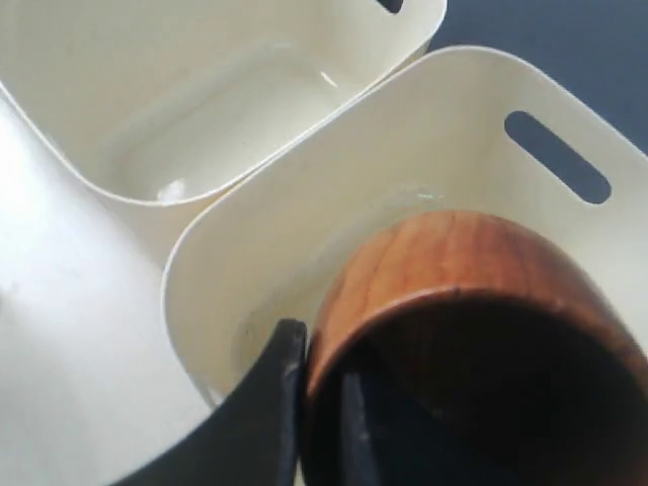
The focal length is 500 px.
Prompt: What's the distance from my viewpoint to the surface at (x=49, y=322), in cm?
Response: I'd say 34.4 centimeters.

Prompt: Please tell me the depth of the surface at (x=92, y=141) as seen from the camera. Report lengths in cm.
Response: The camera is 38.9 centimeters from the surface at (x=92, y=141).

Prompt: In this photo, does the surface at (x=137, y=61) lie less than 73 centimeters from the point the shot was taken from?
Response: Yes

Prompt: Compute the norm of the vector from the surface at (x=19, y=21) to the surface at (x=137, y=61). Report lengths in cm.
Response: About 9.5 centimeters, straight-line.

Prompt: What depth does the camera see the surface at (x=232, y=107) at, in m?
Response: The depth is 0.426 meters.

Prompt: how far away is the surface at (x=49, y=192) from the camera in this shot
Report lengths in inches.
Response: It's roughly 15.0 inches from the lens.

